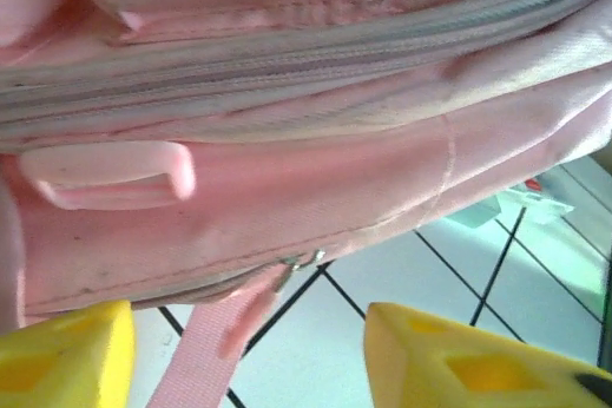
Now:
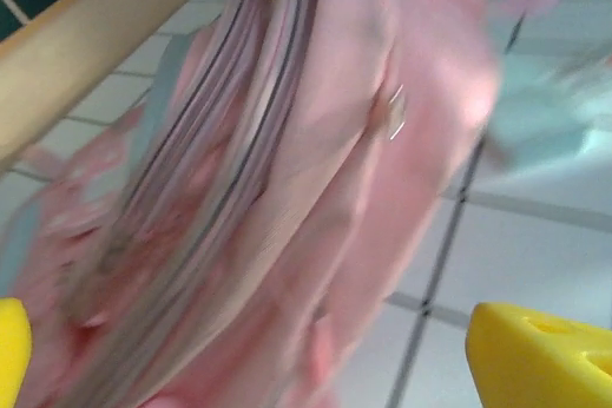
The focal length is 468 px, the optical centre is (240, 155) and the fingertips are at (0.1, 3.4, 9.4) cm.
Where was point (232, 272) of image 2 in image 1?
[455, 81]
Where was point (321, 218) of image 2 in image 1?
[542, 97]
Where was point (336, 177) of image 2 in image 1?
[588, 71]
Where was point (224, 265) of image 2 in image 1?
[442, 66]
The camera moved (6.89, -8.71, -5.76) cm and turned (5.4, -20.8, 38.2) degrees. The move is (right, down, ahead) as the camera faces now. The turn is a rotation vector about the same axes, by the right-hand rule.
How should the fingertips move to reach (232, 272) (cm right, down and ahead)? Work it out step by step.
Match in image 1: (455, 81)
Lens distortion: small
Corrected for the turn = (455, 81) rotated by (-5.4, 20.8, -38.2) degrees = (579, -93)
Disparity in y = -93 - 272 = -365 px
Pixels from centre = -93 - 155 = -248 px
Depth = (focal length * move down - pixels from centre * move ahead) / disparity = (468 * (-8.71) - (-248) * (-5.76)) / (-365) = (-4076.28 - 1428.48) / (-365) = -5504.76 / (-365) = 15.1 cm
Right of the camera = (x - centre x) * depth / focal length = (232 - 240) * 15.1 / 468 = -0.3 cm
Down from the camera = (y - centre y) * depth / focal length = (272 - 155) * 15.1 / 468 = 3.8 cm
Offset = (right, down, depth) - fingertips = (-0.3, 3.8, 15.1) - (0.1, 3.4, 9.4) = (-0.4, 0.4, 5.7) cm
Is that point where the fingertips would close? no
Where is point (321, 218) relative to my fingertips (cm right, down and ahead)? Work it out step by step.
Match in image 1: (542, 97)
Lens distortion: small
Corrected for the turn = (542, 97) rotated by (-5.4, 20.8, -38.2) degrees = (701, -167)
Disparity in y = -167 - 218 = -385 px
Pixels from centre = -167 - 155 = -322 px
Depth = (focal length * move down - pixels from centre * move ahead) / disparity = (468 * (-8.71) - (-322) * (-5.76)) / (-385) = (-4076.28 - 1854.72) / (-385) = -5931 / (-385) = 15.4 cm
Right of the camera = (x - centre x) * depth / focal length = (321 - 240) * 15.4 / 468 = 2.7 cm
Down from the camera = (y - centre y) * depth / focal length = (218 - 155) * 15.4 / 468 = 2.1 cm
Offset = (right, down, depth) - fingertips = (2.7, 2.1, 15.4) - (0.1, 3.4, 9.4) = (2.6, -1.3, 6.0) cm
Is that point where the fingertips would close? no
